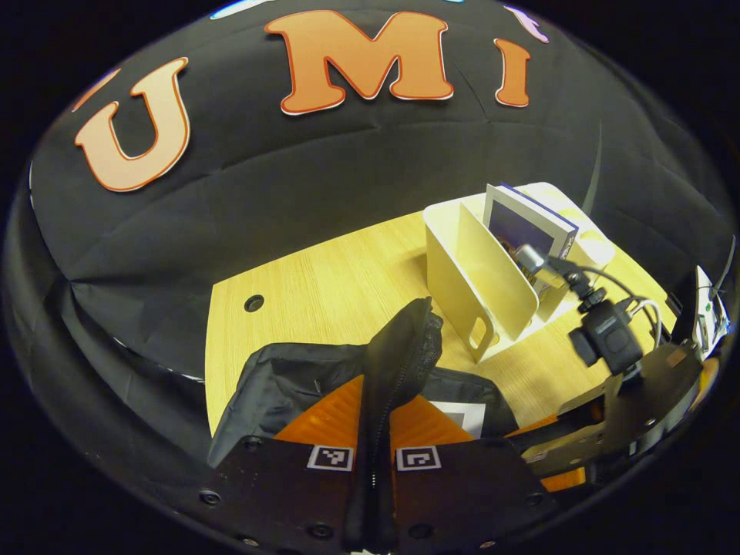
Operator: Guess how far pixel column 368, row 129 is from the lens. In cm, please. Tell me briefly.
Robot: Looks like 43.5 centimetres.
Operator: Where in the image can you see a cream bookshelf?
Robot: column 486, row 286
Operator: is pixel column 349, row 308 closer than 70 centimetres to the camera
Robot: Yes.
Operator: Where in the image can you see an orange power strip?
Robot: I can't see the orange power strip here.
Operator: Camera-to-table at column 338, row 286 range? In cm, please. Tell me briefly.
Robot: Close to 55.5 centimetres.
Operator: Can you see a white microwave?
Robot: No.
